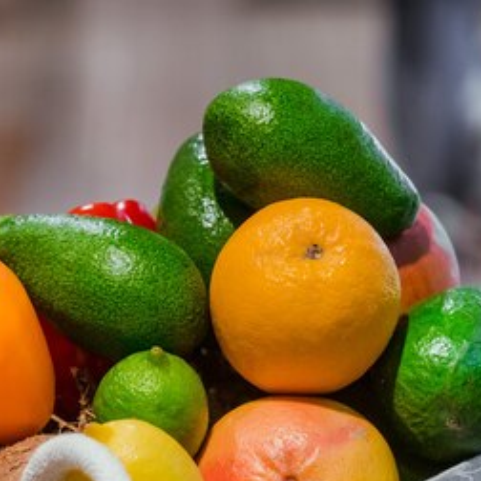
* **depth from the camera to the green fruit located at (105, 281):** 46.5 inches
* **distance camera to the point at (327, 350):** 45.4 inches
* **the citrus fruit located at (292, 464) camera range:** 44.3 inches
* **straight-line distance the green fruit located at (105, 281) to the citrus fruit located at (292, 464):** 4.9 inches
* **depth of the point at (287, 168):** 47.3 inches
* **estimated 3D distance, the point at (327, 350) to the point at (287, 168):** 3.7 inches
